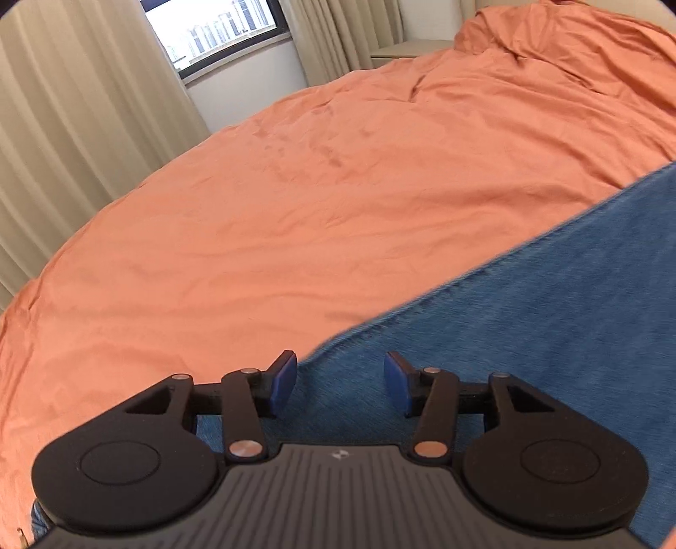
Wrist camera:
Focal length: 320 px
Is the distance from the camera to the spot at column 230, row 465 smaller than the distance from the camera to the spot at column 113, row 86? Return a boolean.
true
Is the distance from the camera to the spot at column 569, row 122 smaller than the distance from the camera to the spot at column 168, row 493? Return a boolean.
false
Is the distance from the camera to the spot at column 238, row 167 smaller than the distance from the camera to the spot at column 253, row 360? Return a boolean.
false
